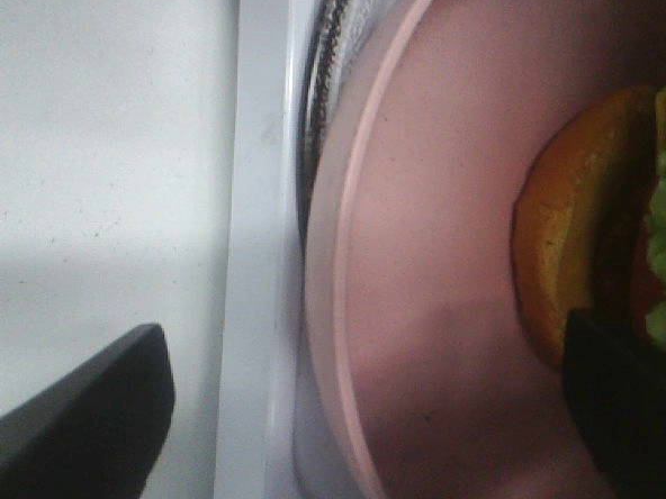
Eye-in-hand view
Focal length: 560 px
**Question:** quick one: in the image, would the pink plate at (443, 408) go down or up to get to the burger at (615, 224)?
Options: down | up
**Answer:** up

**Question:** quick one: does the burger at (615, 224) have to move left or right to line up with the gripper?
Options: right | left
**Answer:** left

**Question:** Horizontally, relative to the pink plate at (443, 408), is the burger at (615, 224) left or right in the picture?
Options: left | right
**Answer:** right

